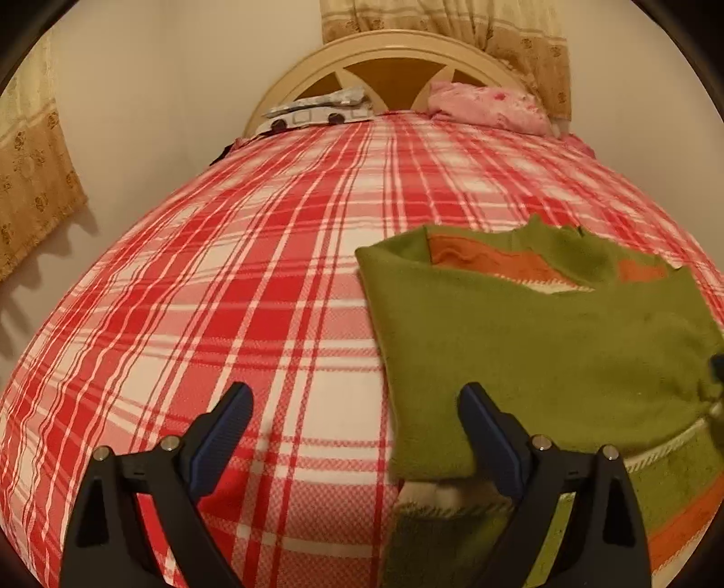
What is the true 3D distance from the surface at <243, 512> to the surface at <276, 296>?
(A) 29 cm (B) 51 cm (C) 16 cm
C
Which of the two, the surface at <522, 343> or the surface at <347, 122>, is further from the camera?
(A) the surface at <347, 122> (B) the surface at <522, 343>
A
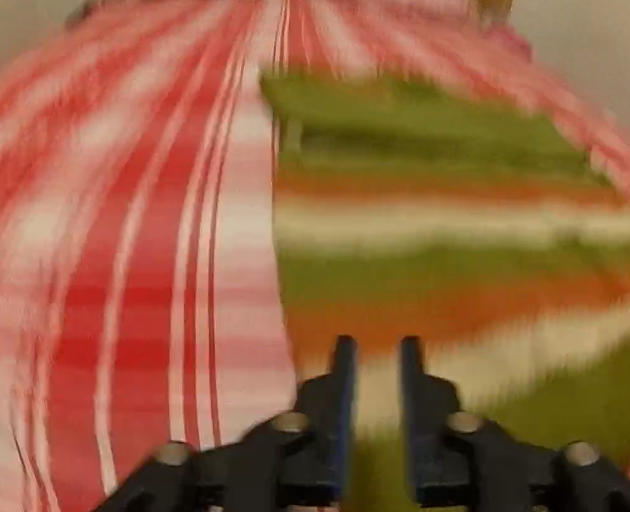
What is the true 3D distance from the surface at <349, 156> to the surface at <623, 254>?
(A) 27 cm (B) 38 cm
A
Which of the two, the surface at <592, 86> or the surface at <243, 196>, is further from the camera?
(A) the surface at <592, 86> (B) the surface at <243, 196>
A
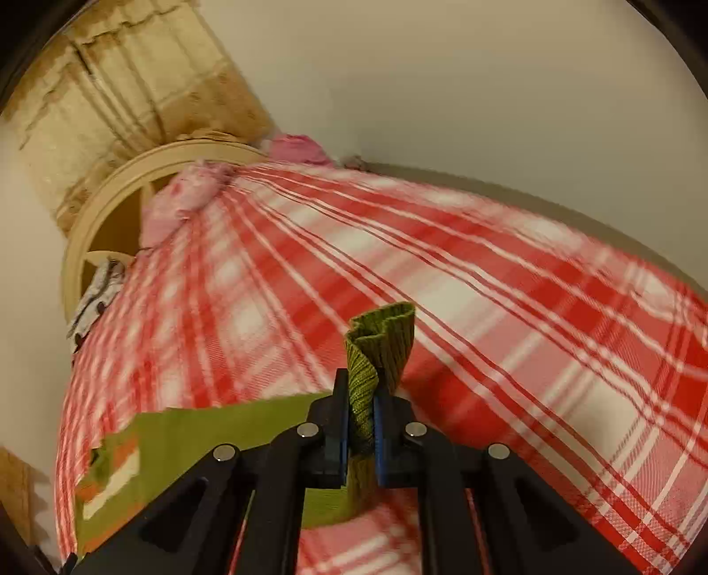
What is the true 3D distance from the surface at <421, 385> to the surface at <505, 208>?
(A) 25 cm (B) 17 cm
A
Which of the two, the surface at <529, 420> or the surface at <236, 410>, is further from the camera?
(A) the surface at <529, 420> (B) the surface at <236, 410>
B
